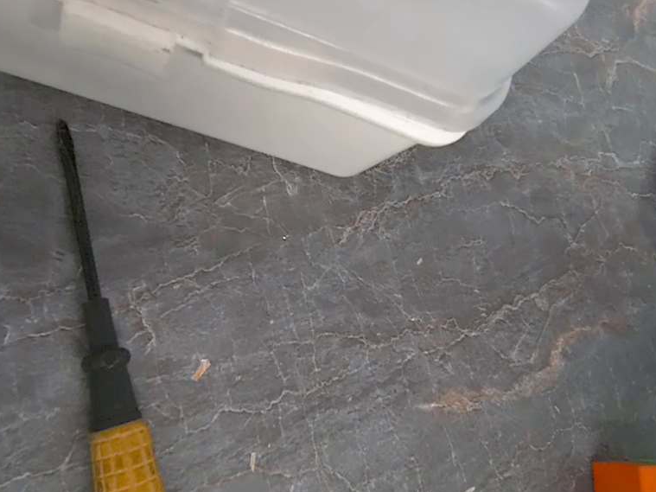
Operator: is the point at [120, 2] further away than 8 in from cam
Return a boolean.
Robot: False
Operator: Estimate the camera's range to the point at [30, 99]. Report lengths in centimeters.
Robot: 21.5
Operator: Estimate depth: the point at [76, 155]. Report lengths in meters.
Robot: 0.219
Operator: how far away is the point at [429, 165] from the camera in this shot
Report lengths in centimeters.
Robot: 30.9
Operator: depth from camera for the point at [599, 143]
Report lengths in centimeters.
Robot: 38.9
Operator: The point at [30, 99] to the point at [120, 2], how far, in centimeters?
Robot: 7.9
